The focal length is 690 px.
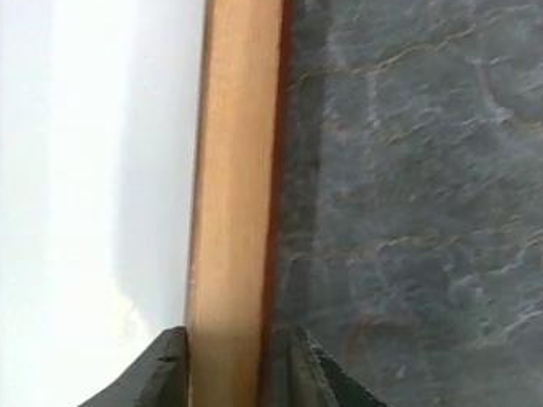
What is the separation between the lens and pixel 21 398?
0.163m

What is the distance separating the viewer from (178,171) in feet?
0.527

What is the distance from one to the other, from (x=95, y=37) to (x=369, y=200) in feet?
0.247

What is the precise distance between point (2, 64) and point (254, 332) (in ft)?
0.294

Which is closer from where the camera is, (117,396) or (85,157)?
(117,396)

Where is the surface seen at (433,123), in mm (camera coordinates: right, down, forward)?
(35, -17, 155)

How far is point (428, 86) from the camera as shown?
155 mm

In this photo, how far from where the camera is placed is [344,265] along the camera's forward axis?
0.155m

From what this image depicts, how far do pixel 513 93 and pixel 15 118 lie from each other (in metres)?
0.115

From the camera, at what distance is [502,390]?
0.149 meters

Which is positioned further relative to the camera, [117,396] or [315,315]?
[315,315]

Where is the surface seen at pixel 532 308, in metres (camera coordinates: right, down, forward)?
(0.056, 0.023, 0.149)

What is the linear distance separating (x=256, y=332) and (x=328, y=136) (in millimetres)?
47

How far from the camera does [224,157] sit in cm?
15.0

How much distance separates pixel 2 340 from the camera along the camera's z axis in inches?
6.47

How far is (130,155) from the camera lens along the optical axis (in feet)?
0.534

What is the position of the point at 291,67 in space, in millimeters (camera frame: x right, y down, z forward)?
(4, -30, 160)

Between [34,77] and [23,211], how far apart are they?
0.032 meters

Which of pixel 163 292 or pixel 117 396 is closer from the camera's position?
pixel 117 396

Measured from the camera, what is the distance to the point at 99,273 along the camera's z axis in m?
0.162

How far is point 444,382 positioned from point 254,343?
0.141ft
